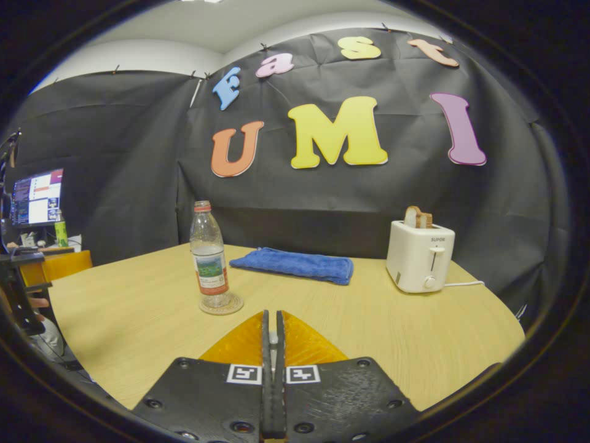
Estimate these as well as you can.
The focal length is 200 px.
the spot at (409, 243) distance from lens (inches)	17
the spot at (267, 175) depth from viewpoint (inches)	36
depth reading for the spot at (380, 316) (inches)	13
the spot at (182, 203) range from camera (inches)	48
Distance (the spot at (182, 203), the spot at (145, 323)) (inches)	45
